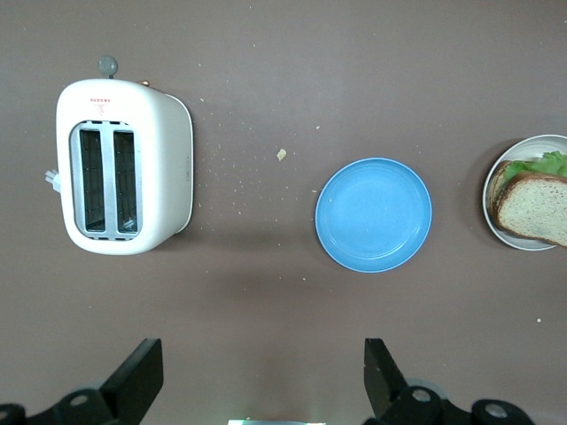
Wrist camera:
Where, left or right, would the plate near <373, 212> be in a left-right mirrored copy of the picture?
left
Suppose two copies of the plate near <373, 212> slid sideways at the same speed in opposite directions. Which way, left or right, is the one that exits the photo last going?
left
